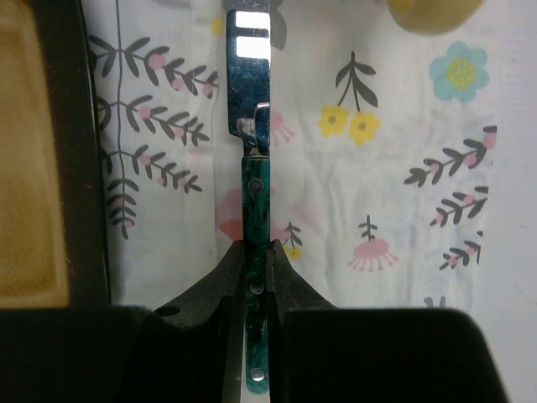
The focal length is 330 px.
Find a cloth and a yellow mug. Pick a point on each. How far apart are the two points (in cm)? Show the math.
Cloth: at (383, 117), depth ≈ 15.0 cm
Yellow mug: at (430, 17), depth ≈ 14.2 cm
Gap across the image ≈ 4.5 cm
Depth gap = 15.0 − 14.2 = 0.8 cm
Distance = √(gap across the image² + depth gap²) = √(4.5² + 0.8²) = 4.6 cm
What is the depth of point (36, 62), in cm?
14.5
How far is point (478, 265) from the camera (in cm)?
15.9
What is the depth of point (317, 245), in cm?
16.1
